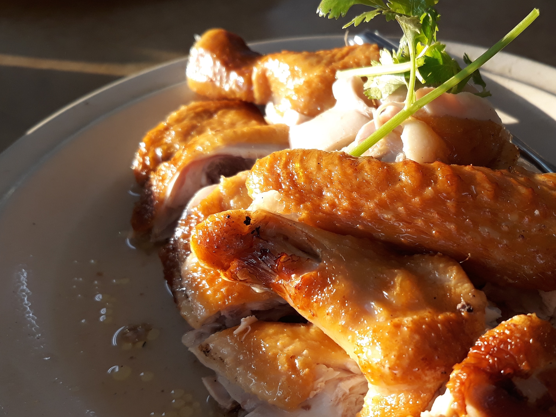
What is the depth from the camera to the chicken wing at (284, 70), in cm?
26.6
